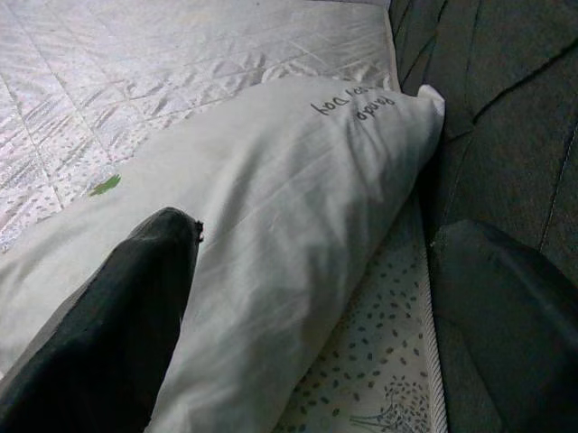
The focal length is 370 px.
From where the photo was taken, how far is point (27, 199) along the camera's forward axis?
0.554 meters

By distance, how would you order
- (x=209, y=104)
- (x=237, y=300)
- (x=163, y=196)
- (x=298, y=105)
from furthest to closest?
(x=209, y=104) → (x=298, y=105) → (x=163, y=196) → (x=237, y=300)

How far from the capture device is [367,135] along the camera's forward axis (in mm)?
425

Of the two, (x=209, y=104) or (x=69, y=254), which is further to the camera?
(x=209, y=104)

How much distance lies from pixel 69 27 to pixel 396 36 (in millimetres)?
866

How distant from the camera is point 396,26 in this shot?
0.942 m

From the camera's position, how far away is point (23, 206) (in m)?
0.543

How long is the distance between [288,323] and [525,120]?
250mm

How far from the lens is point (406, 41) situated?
0.789m

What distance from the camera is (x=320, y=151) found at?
0.388 meters

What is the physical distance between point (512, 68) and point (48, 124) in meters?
0.742

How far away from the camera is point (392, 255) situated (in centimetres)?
50.0

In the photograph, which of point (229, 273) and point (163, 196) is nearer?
point (229, 273)

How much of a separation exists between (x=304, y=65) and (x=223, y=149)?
0.589 meters

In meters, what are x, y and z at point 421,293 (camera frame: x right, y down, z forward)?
(0.164, 0.101, 0.460)

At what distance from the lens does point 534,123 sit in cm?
28.3

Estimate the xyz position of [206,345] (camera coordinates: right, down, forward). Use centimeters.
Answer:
(-5.8, 9.3, 25.9)

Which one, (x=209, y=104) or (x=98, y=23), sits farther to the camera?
(x=98, y=23)

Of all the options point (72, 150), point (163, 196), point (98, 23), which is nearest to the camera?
point (163, 196)

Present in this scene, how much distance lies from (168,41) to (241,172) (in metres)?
0.771

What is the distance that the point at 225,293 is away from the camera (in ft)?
0.922

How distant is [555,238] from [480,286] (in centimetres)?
20.8

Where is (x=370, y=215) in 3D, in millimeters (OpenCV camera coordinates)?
(85, 2, 387)
